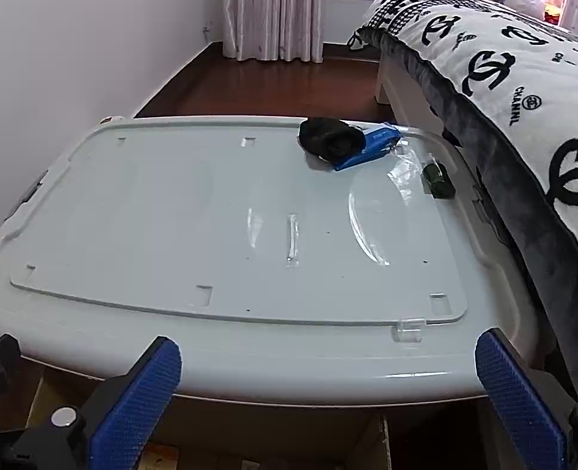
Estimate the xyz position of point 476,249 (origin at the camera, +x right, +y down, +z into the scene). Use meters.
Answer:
(0.205, 0.016, 0.367)

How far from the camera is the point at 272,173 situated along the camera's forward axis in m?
0.48

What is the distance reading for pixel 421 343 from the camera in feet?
0.95

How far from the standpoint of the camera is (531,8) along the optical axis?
5.235 feet

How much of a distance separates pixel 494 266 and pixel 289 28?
186.0 cm

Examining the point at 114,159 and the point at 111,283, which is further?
the point at 114,159

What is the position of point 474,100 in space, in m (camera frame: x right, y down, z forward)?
(0.249, -0.185, 0.431)

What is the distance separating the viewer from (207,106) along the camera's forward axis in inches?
60.22

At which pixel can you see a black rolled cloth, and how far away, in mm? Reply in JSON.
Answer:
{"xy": [328, 137], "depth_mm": 462}

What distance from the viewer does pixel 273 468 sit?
48.1 cm

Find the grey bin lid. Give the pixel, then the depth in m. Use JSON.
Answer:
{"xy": [182, 228], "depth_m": 0.397}

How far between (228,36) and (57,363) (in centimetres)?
198.9

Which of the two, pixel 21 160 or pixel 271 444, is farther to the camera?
pixel 21 160

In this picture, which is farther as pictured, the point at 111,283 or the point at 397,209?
the point at 397,209

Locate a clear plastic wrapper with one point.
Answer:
[379, 210]

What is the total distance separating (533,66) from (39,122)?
0.99m

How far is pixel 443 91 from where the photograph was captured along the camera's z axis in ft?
1.69

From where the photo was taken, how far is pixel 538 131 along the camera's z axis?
313 mm

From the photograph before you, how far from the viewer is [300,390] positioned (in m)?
0.27

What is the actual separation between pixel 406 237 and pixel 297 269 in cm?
12.7

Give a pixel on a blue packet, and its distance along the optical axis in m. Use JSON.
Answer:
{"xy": [373, 145], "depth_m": 0.489}
